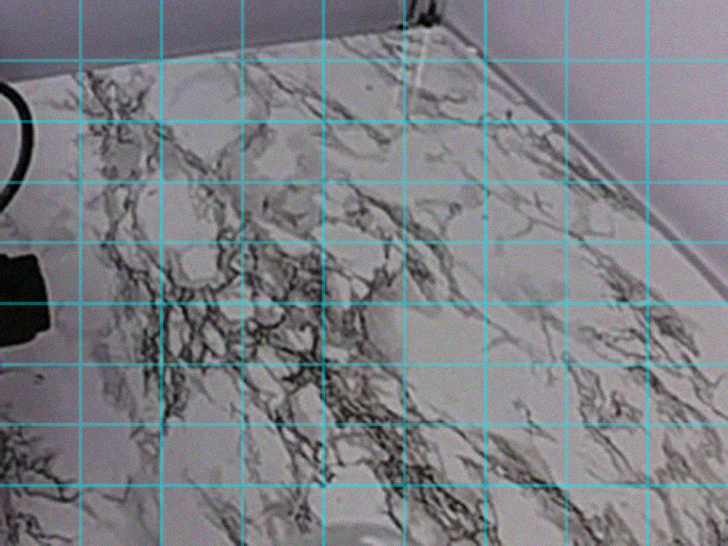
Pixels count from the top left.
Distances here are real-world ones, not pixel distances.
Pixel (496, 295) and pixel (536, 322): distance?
3.3 centimetres
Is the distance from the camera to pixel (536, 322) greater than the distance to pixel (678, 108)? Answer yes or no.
No
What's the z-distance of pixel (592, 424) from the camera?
53.7 centimetres
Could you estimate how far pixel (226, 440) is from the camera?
48.5 centimetres
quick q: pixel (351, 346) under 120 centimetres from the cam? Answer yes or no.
Yes
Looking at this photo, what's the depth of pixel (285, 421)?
50.2 centimetres
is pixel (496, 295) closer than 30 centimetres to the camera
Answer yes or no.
No
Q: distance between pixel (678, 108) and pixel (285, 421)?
40.1 centimetres
